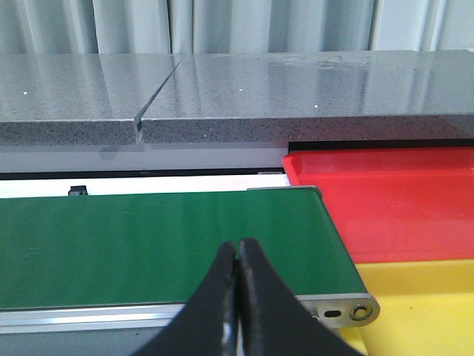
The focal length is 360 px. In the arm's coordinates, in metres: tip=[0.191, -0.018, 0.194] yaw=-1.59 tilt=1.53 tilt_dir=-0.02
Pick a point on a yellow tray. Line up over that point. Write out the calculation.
Yellow tray: at (425, 298)
Where the gripper would land: below the image
Offset right in the image ≈ 0.171 m
Offset up in the image ≈ 0.169 m
Image right, in the arm's axes = (cos(yaw), sin(yaw)) = (cos(-1.59), sin(-1.59)) = (-0.019, -1.000)
Image up, in the arm's axes = (-sin(yaw), cos(yaw)) = (1.000, -0.019)
Move = offset right × image right + offset up × image up = 0.171 × (-0.019, -1.000) + 0.169 × (1.000, -0.019) = (0.166, -0.174) m
New position = tip + move = (0.191, -0.018) + (0.166, -0.174) = (0.357, -0.192) m
Length of the move = √(0.166² + (-0.174)²) = 0.240 m
Lined up before moving (within 0.02 m)? 0.240 ≥ 0.02, so no
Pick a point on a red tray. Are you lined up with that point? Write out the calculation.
Red tray: at (398, 203)
Where the gripper would land: below the image
Offset right in the image ≈ 0.213 m
Offset up in the image ≈ 0.335 m
Image right, in the arm's axes = (cos(yaw), sin(yaw)) = (cos(-1.59), sin(-1.59)) = (-0.019, -1.000)
Image up, in the arm's axes = (-sin(yaw), cos(yaw)) = (1.000, -0.019)
Move = offset right × image right + offset up × image up = 0.213 × (-0.019, -1.000) + 0.335 × (1.000, -0.019) = (0.331, -0.219) m
New position = tip + move = (0.191, -0.018) + (0.331, -0.219) = (0.522, -0.237) m
Length of the move = √(0.331² + (-0.219)²) = 0.397 m
Lined up (within 0.02 m)? 0.397 ≥ 0.02, so no
